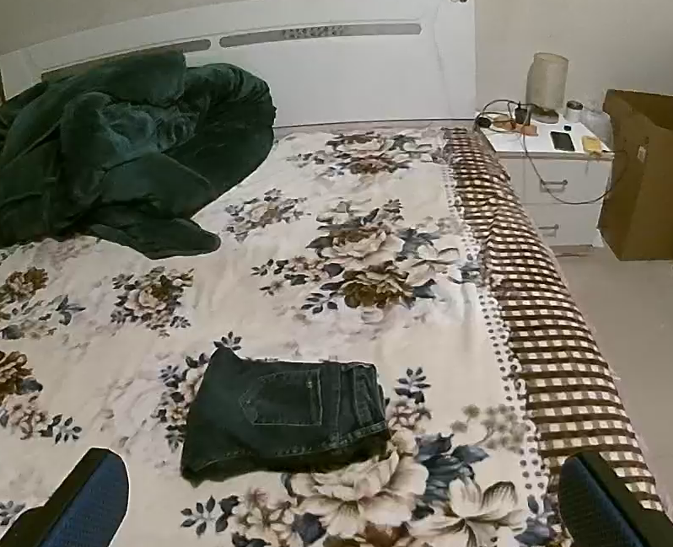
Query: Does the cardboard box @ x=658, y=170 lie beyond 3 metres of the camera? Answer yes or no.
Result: No
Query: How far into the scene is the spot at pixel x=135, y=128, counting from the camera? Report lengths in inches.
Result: 51.1 inches
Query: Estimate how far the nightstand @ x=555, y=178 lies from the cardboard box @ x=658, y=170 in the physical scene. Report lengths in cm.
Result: 41.3 centimetres
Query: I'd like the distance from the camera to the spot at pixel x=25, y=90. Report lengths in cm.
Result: 167.9 centimetres
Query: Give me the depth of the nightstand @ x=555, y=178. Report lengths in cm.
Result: 164.7 centimetres
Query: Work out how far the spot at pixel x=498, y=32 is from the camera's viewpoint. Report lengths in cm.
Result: 169.5 centimetres
